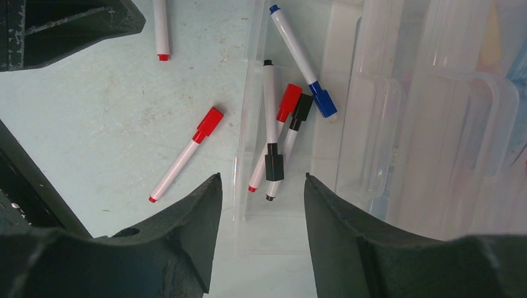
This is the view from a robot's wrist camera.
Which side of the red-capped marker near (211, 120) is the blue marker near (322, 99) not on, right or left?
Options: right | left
left
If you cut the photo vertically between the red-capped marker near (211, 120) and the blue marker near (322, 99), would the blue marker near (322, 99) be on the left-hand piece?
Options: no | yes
no
